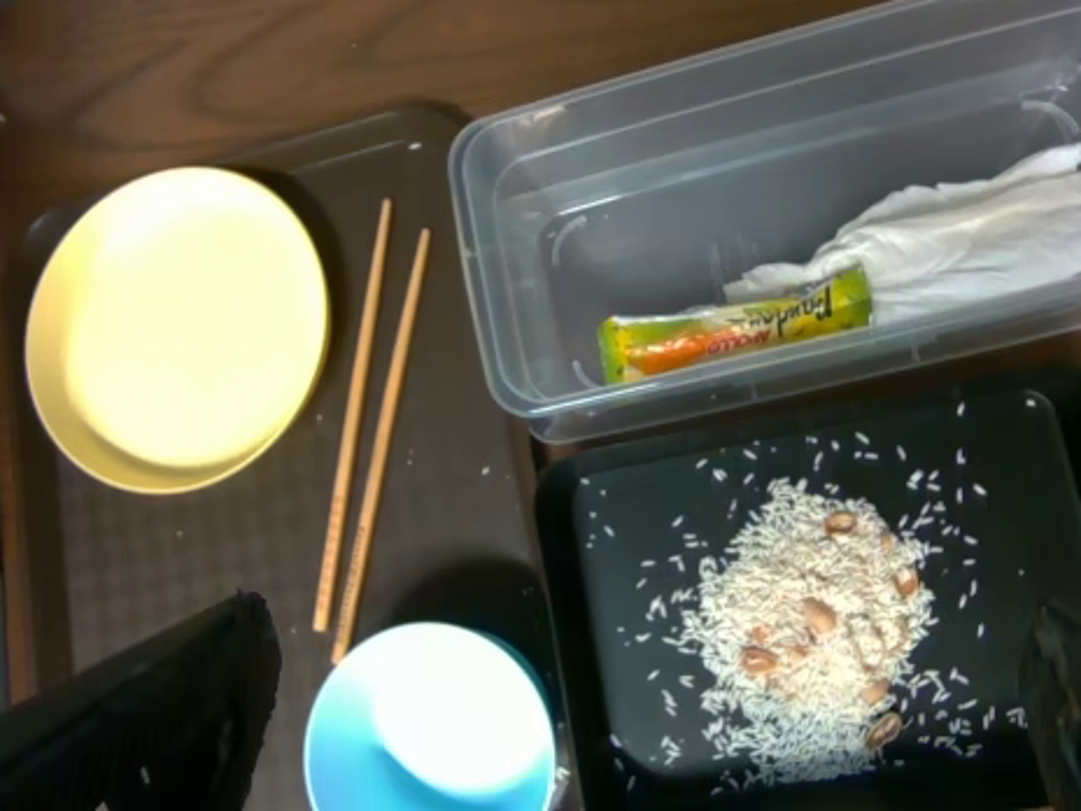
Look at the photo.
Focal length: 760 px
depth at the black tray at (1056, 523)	36.1 centimeters
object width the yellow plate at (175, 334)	18.7 centimeters
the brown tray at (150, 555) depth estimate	42.3 centimeters
